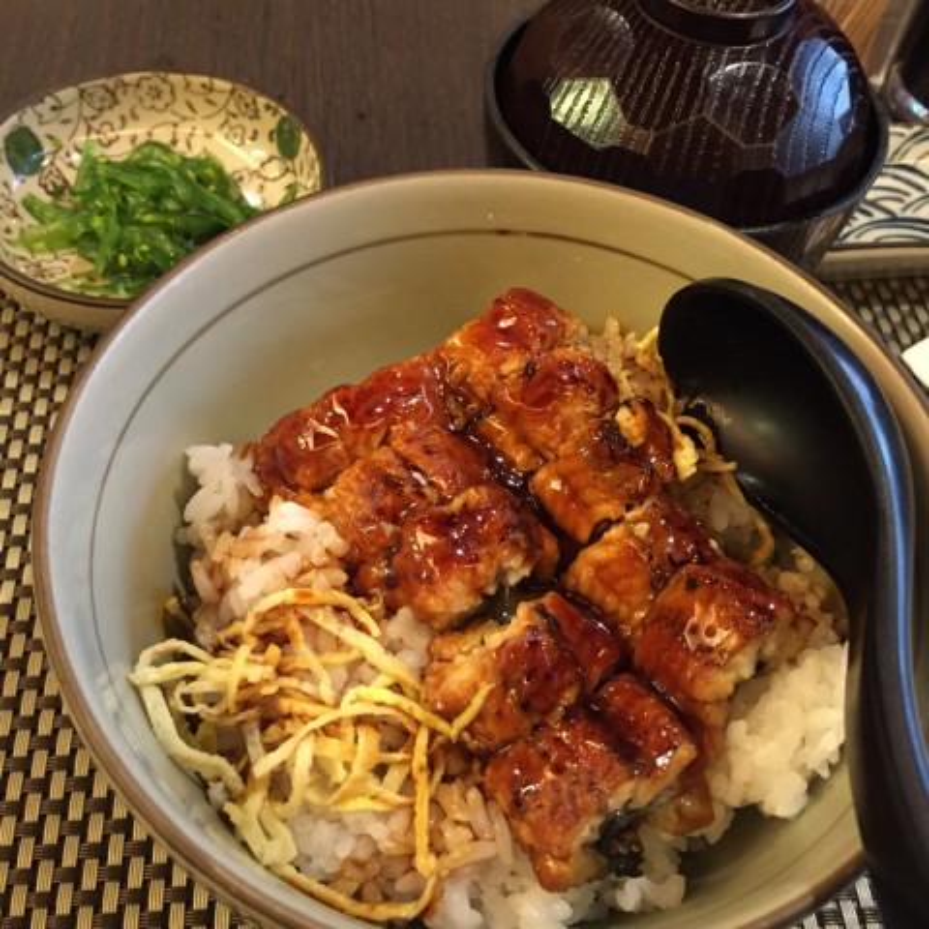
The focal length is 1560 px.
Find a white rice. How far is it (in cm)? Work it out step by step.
Position in the image: (463, 817)
Opposite edges: (196, 620), (823, 777)
Apparent size = √((823 − 196)² + (777 − 620)²) = 646 px
True size ≈ 14.1 cm
Depth = focal length × true size / apparent size = 1560 × 14.1 / 646 = 34.0 cm
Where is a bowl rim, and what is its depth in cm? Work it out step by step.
Position in the image: (755, 227)
Opposite edges: (484, 99), (871, 184)
Apparent size = √((871 − 484)² + (184 − 99)²) = 396 px
True size ≈ 10.6 cm
Depth = focal length × true size / apparent size = 1560 × 10.6 / 396 = 41.8 cm
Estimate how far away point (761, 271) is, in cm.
37.3
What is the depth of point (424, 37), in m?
0.579
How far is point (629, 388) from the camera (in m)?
0.389
